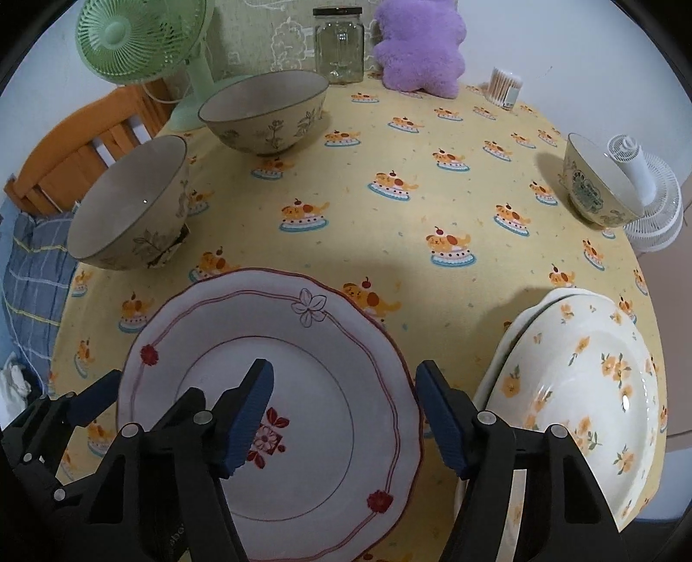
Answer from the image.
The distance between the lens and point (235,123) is 16.5 cm.
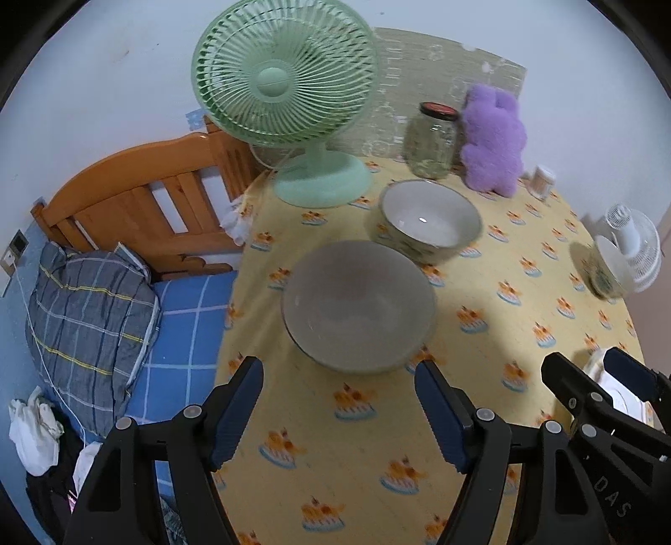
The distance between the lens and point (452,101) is 36.4 cm.
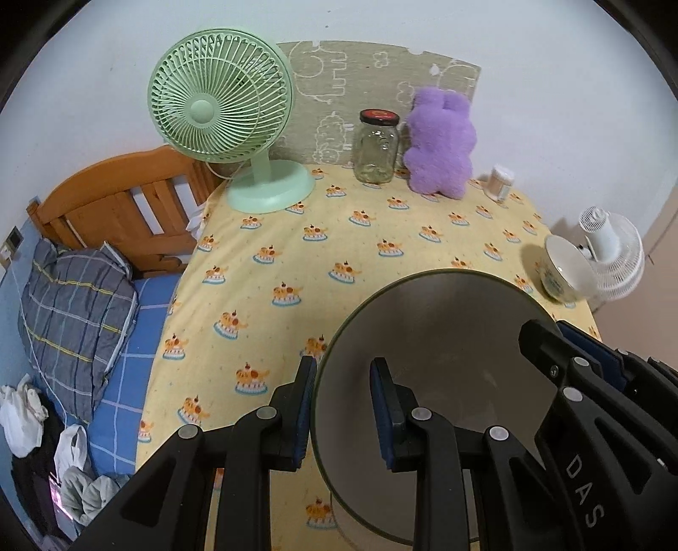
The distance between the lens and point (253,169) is 41.8 cm.
